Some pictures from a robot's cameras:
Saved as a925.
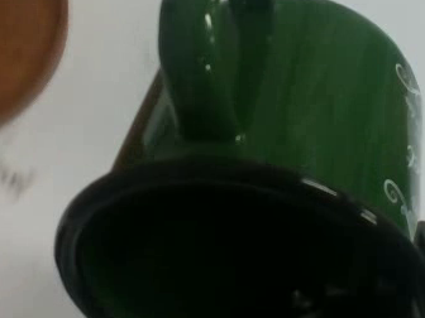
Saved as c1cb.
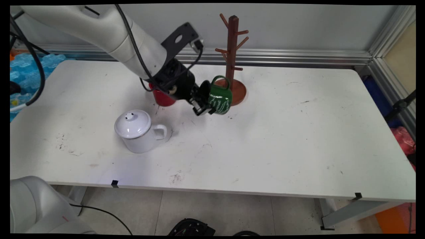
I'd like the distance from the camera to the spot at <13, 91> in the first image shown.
0.393 m
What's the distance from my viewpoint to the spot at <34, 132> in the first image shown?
0.393 m
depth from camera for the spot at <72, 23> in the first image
0.410 m
